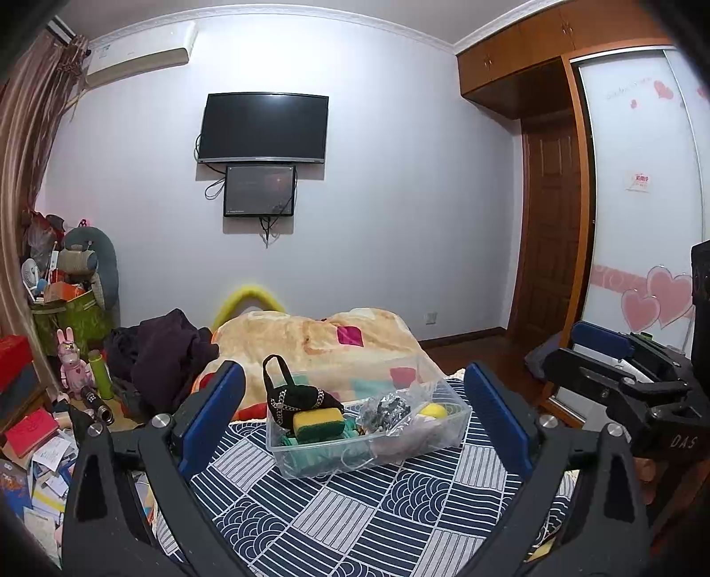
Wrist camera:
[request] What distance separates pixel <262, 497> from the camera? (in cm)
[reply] Roughly 24.6 centimetres.
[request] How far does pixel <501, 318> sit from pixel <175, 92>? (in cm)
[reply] Roughly 313.2 centimetres.
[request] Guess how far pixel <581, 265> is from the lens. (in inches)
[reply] Roughly 38.9 inches.
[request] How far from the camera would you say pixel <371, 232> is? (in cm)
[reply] Roughly 168.6 centimetres.
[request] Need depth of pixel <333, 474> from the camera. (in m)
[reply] Roughly 0.292 metres.
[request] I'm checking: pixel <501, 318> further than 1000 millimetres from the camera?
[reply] Yes.
